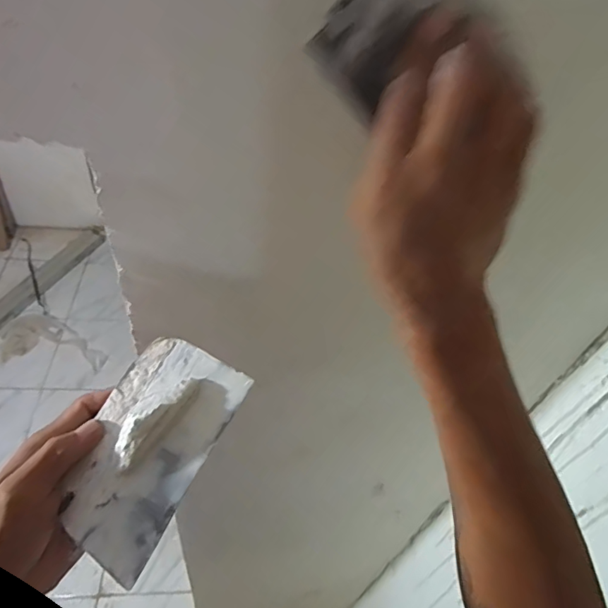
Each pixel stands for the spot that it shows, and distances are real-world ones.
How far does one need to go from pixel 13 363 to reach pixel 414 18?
2372 millimetres

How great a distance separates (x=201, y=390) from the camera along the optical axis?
330 mm

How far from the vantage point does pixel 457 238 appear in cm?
24.9

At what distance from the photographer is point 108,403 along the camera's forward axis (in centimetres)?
34.9

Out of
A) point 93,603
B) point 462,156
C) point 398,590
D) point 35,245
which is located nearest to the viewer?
point 462,156

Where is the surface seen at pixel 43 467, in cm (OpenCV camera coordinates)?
(-16.6, 10.4, 30.8)

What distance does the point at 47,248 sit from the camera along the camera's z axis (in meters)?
2.434

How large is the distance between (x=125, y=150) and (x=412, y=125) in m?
0.181

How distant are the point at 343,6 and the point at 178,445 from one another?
270 millimetres

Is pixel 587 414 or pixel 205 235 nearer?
pixel 205 235

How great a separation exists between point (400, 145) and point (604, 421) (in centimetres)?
39.3

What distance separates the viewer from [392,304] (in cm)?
27.2

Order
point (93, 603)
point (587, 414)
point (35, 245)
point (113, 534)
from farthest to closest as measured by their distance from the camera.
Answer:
point (35, 245) > point (93, 603) > point (587, 414) > point (113, 534)

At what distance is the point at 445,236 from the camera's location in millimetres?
248

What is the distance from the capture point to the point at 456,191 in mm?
241

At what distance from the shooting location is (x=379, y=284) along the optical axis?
10.61 inches

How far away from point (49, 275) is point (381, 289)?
2425 millimetres

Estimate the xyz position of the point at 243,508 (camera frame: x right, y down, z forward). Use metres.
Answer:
(-0.098, 0.332, 0.788)

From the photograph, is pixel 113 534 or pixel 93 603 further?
pixel 93 603

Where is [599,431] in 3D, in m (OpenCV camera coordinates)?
(0.294, 0.127, 0.483)

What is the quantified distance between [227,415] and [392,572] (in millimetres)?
955

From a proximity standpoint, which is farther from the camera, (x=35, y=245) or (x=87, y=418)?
(x=35, y=245)

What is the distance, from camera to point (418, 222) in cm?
24.6
